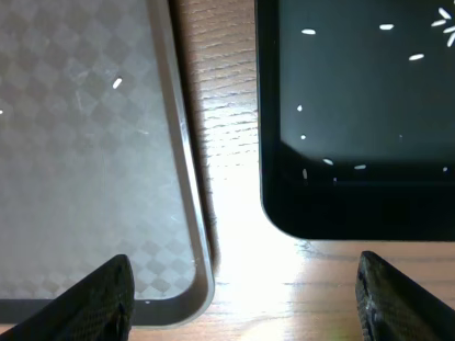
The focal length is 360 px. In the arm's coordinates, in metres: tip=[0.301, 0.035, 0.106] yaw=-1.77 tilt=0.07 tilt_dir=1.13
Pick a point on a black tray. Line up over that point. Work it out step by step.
Black tray: pixel (380, 101)
Where the gripper would land: (254, 131)
Offset right in the picture ~ 0.067 m
Offset up in the picture ~ 0.021 m
Picture right, in the arm's axes = (cos(yaw), sin(yaw)) = (cos(-1.77), sin(-1.77)) = (-0.198, -0.980)
Picture up, in the arm's axes = (-sin(yaw), cos(yaw)) = (0.980, -0.198)
Move = offset right * picture right + offset up * picture up = 0.067 * (-0.198, -0.980) + 0.021 * (0.980, -0.198) = (0.007, -0.070) m
Target = tip + move = (0.301, 0.035) + (0.007, -0.070) = (0.308, -0.035) m
Distance to move = sqrt(0.007**2 + (-0.070)**2) = 0.070 m
Already lined up (within 0.02 m)? 0.070 >= 0.02, so no
